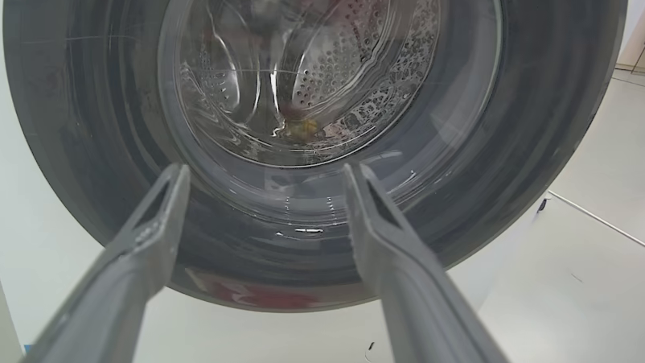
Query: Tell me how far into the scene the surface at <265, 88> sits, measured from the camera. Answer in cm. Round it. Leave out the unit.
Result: 37
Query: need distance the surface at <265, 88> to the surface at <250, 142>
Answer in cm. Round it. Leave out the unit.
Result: 6
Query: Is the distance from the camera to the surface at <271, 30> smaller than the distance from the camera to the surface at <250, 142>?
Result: yes
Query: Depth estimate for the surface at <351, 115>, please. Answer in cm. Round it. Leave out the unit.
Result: 42
